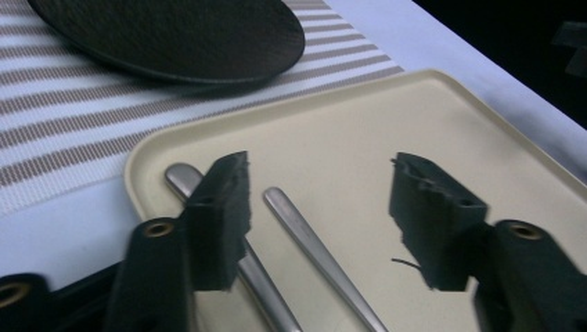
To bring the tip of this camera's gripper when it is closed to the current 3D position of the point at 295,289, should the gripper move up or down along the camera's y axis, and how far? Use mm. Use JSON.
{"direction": "down", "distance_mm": 55}

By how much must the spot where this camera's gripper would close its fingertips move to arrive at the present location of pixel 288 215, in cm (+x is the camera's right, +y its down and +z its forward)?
(-1.3, 2.2, 6.2)

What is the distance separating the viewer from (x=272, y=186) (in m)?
0.184

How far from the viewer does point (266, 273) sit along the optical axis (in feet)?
0.485

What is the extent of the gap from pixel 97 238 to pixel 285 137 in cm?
12.7

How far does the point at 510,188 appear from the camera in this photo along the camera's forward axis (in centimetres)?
27.9

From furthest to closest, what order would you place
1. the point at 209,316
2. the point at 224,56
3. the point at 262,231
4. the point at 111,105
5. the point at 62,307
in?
the point at 224,56
the point at 111,105
the point at 262,231
the point at 209,316
the point at 62,307

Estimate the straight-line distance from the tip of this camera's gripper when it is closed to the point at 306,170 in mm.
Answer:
90

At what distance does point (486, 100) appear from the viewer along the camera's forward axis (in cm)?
39.9

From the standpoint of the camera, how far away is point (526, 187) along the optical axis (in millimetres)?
290

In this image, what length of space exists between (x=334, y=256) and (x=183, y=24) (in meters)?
0.221

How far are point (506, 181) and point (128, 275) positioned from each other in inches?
12.86

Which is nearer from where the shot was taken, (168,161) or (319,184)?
(168,161)

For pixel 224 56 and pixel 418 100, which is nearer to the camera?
pixel 224 56

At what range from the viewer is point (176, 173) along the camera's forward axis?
0.527 feet

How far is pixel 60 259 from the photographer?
0.415 ft

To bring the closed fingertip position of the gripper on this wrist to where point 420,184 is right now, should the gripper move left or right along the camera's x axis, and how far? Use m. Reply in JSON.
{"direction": "right", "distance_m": 0.026}

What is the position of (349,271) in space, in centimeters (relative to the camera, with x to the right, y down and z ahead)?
(3.2, 5.9, 16.6)

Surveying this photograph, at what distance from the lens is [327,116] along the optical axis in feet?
0.810

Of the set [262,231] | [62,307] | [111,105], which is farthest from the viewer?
[111,105]

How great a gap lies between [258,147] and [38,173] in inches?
4.57

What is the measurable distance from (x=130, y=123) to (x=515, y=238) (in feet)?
0.628

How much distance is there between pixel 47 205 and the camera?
5.42 inches

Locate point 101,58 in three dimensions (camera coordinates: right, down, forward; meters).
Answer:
(-0.114, -0.064, 0.178)

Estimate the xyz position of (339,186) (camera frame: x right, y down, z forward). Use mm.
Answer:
(32, 14, 204)

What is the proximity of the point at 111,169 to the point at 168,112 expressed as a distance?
54 millimetres

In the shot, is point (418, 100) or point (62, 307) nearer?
point (62, 307)
